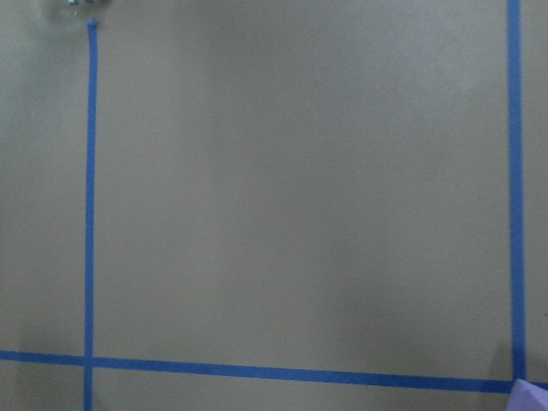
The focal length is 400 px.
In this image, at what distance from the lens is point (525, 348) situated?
0.319m

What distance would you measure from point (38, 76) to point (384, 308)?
0.442 metres

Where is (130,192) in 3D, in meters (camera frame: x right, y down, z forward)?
(-0.147, -0.012, 0.405)

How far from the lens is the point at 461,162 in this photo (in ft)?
1.126

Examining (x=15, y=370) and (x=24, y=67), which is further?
(x=24, y=67)

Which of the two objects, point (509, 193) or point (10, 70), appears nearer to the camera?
point (509, 193)

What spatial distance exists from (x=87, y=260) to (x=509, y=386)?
0.402 meters

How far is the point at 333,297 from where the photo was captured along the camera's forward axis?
35.4 cm

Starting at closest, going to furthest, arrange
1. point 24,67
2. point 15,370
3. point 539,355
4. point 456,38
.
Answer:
point 539,355
point 456,38
point 15,370
point 24,67

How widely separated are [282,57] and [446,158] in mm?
182

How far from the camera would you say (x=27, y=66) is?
447 mm

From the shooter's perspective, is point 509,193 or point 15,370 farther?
point 15,370

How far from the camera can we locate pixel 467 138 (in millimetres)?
344

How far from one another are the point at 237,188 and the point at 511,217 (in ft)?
0.794

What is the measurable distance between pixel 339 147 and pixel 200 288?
0.188m

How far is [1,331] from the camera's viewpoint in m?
0.415

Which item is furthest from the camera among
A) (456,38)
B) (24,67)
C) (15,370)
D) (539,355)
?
(24,67)

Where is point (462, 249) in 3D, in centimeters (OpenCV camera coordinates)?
(16.0, 3.9, 33.6)

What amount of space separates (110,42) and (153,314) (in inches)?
11.56

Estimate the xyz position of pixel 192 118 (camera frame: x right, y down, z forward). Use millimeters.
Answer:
(-83, -87, 401)

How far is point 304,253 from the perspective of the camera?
36.4cm

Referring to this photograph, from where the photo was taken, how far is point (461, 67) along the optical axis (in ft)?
1.153

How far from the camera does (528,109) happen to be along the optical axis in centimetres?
33.7
